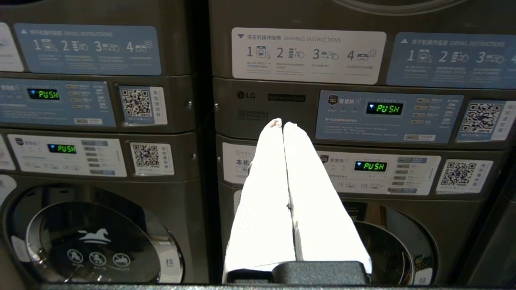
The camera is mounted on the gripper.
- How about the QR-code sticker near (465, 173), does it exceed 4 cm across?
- Yep
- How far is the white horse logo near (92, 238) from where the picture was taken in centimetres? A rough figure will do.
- About 79 cm from the camera.
